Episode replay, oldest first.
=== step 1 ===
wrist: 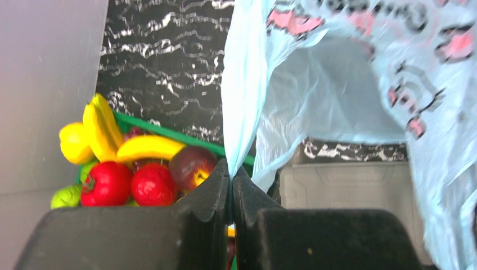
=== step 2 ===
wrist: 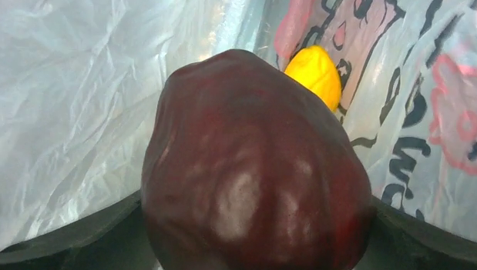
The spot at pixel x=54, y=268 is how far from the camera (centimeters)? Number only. 6.6
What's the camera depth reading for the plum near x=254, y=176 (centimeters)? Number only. 8.5
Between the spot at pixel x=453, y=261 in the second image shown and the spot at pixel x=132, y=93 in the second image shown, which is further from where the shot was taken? spot at pixel x=132, y=93 in the second image shown
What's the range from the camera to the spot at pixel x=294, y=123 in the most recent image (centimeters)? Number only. 9.5
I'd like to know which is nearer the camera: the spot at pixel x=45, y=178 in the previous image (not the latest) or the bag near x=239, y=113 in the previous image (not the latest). bag near x=239, y=113 in the previous image (not the latest)
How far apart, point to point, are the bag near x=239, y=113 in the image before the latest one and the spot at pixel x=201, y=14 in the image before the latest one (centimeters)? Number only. 40.9
